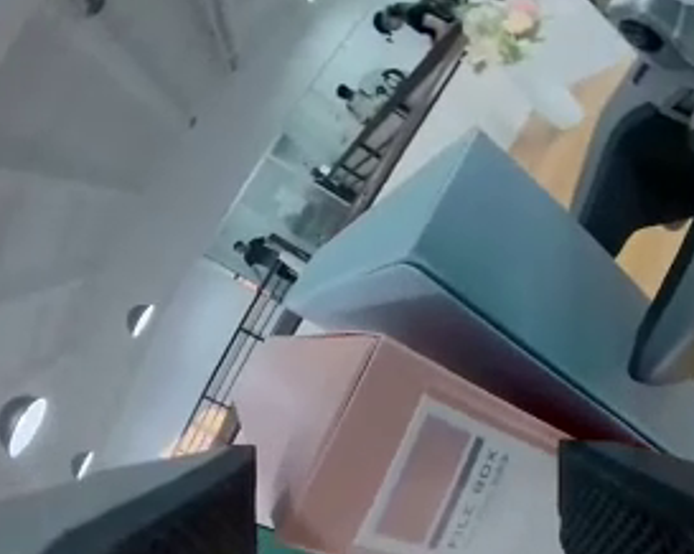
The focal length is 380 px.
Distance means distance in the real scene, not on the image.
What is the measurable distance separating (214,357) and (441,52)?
18.508ft

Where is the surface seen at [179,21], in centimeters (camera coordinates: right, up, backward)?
(-195.6, 280.6, -369.5)

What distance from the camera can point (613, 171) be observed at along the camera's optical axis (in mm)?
145

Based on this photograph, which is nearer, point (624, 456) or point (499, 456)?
point (624, 456)

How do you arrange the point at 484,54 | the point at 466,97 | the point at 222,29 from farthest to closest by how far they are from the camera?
the point at 222,29, the point at 466,97, the point at 484,54

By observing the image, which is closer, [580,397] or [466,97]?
[580,397]

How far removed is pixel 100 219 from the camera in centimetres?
477.1

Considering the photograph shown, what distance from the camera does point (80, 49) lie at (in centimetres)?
273.1

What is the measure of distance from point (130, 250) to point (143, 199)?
774mm

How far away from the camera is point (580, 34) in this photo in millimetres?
868

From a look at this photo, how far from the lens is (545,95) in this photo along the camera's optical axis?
24.62 inches

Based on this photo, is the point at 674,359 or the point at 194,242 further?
the point at 194,242

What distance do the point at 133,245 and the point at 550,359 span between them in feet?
20.60

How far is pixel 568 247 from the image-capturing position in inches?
4.76

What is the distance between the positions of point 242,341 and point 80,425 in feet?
9.30

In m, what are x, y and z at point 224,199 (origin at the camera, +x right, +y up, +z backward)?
(-1.841, 1.146, -5.649)

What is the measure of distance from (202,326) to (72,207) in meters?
2.69

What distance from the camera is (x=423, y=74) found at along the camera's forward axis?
194.8cm

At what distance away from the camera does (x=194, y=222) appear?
18.349ft

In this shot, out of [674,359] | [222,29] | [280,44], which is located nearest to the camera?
[674,359]

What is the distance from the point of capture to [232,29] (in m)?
4.69

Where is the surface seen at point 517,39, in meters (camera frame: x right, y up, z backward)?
(0.275, 0.400, -0.533)

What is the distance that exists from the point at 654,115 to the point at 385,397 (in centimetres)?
15.1
